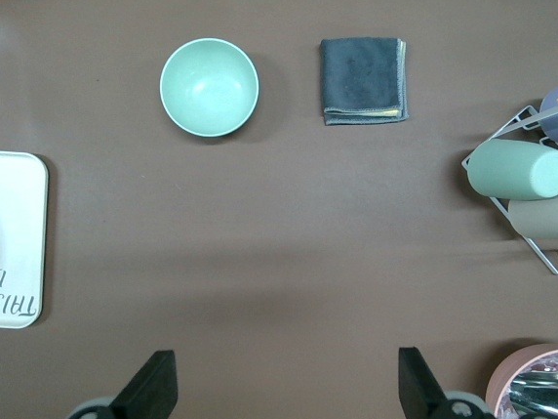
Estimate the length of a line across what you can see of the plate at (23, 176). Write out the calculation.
Physical size ≈ 26.4 cm
Opposite edges: (23, 153), (23, 327)
Size in pixels = 327 - 153 = 174 px
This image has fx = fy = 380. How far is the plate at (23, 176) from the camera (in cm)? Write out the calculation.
Distance from the camera = focal length * physical size / size in pixels = 380 * 26.4 / 174 = 57.7 cm
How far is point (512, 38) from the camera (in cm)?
56.1
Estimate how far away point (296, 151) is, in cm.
56.7
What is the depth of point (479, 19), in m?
0.561
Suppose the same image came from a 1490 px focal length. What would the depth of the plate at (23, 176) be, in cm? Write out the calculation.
Distance from the camera = focal length * physical size / size in pixels = 1490 * 26.4 / 174 = 226.1 cm
